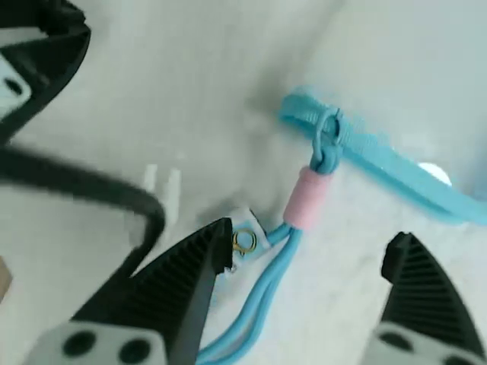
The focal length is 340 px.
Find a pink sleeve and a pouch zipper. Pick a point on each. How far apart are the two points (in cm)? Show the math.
Pink sleeve: pixel (303, 207), depth: about 16.8 cm
Pouch zipper: pixel (328, 128), depth: about 16.4 cm
Offset across the image: about 4.0 cm
Depth offset = 16.8 - 16.4 = 0.4 cm
Total distance = sqrt(offset across the image^2 + depth offset^2) = sqrt(4.0^2 + 0.4^2) = 4.0 cm
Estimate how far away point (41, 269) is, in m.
0.173
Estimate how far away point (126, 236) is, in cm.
17.7
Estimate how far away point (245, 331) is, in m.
0.178
